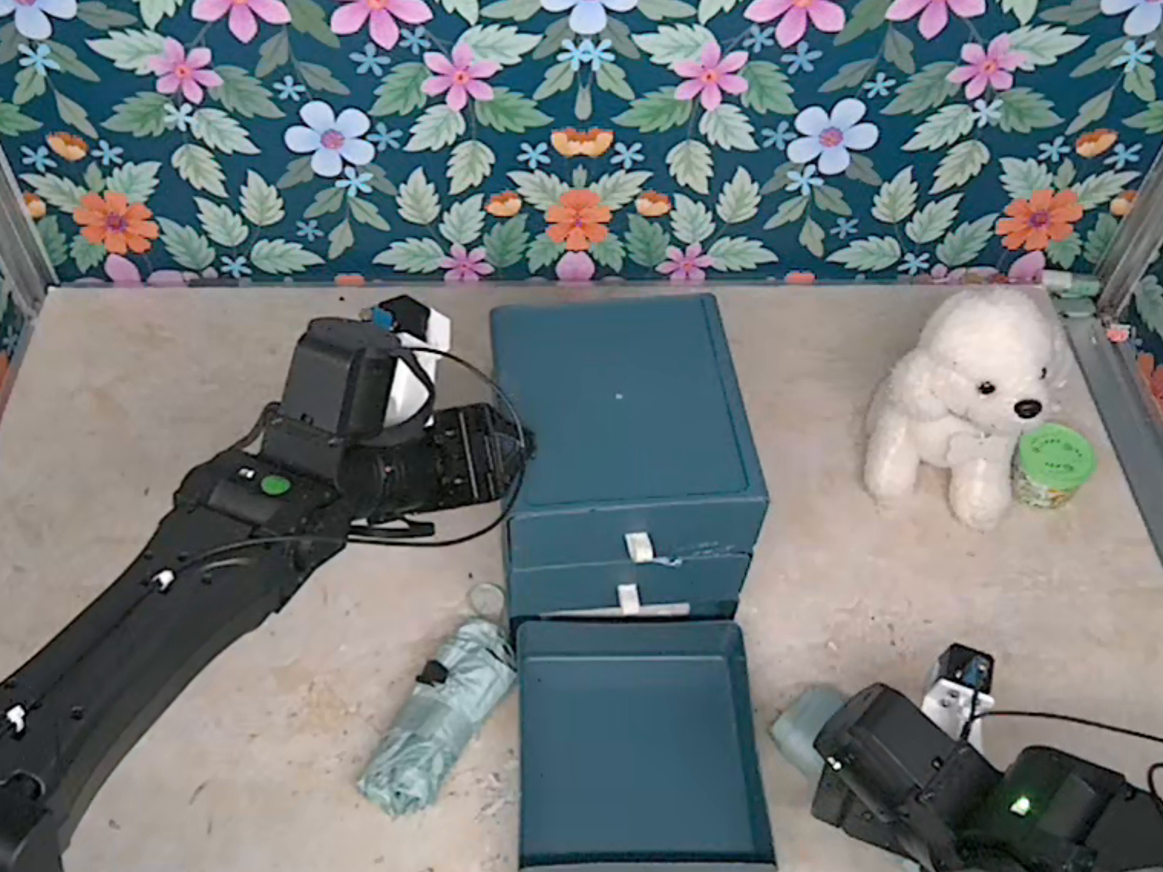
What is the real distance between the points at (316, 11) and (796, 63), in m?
0.449
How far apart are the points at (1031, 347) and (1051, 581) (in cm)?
22.1
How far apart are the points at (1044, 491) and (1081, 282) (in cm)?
32.7
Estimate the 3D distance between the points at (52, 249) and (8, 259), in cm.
4.6
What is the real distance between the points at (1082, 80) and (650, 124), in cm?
40.8
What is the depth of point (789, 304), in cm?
122.3
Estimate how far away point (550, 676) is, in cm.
94.0
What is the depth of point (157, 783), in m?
0.887
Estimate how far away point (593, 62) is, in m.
1.056
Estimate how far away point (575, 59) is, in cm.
105.2
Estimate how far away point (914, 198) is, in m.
1.186
